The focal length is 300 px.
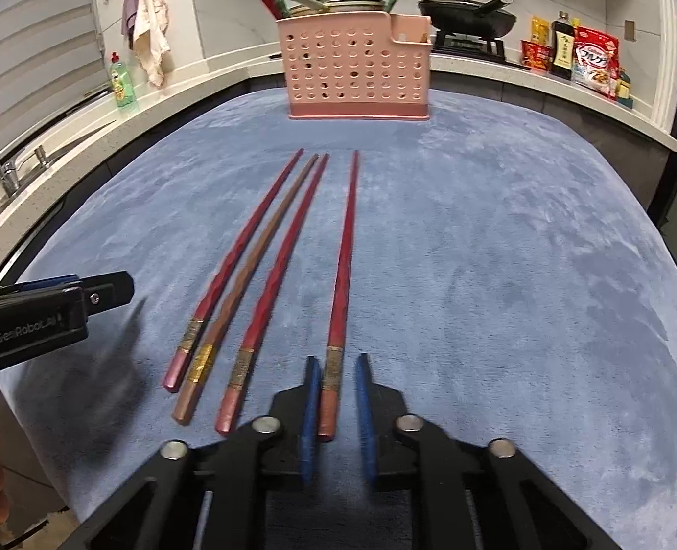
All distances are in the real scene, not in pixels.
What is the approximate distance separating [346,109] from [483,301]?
12.22 inches

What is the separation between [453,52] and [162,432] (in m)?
0.974

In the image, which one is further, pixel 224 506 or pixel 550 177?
pixel 550 177

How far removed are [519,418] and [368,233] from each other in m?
0.133

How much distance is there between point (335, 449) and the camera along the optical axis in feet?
0.334

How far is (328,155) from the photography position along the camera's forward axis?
26.6 cm

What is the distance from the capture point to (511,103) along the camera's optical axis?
1.944 ft

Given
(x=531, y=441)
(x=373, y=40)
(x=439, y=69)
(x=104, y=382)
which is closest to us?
(x=531, y=441)

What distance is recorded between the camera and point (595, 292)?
14.0cm

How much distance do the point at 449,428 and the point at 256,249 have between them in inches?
5.58

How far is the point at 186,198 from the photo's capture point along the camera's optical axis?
0.240 meters

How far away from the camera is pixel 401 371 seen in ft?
0.405

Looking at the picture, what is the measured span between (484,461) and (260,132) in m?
0.380

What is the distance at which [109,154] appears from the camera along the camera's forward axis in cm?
36.5

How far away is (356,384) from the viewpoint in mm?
113

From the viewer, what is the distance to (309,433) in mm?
76

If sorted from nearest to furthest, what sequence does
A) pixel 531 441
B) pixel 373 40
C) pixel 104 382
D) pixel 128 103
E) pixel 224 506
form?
pixel 224 506, pixel 531 441, pixel 104 382, pixel 373 40, pixel 128 103

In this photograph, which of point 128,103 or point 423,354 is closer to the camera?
point 423,354

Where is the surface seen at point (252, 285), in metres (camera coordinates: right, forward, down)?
(-0.047, 0.162, 0.005)

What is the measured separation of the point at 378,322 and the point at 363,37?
1.070 ft

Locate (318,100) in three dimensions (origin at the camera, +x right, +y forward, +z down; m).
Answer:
(-0.026, 0.345, -0.225)

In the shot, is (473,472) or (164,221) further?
(164,221)

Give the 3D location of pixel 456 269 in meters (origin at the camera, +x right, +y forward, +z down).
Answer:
(0.066, 0.160, -0.003)
